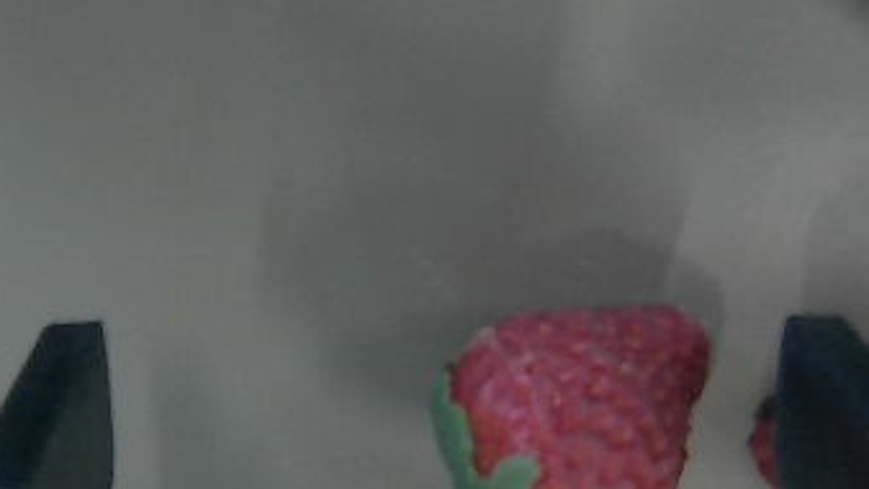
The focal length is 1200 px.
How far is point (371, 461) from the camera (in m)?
0.173
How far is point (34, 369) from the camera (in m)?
0.133
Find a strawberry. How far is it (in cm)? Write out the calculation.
Position in the image: (559, 415)
Opposite edges: (440, 440), (685, 440)
Size in pixels = 685 - 440 = 245 px
Real size ~ 2.8 cm
Distance = focal length * real size / size in pixels = 1200 * 2.8 / 245 = 13.7 cm
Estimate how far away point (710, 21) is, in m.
0.140
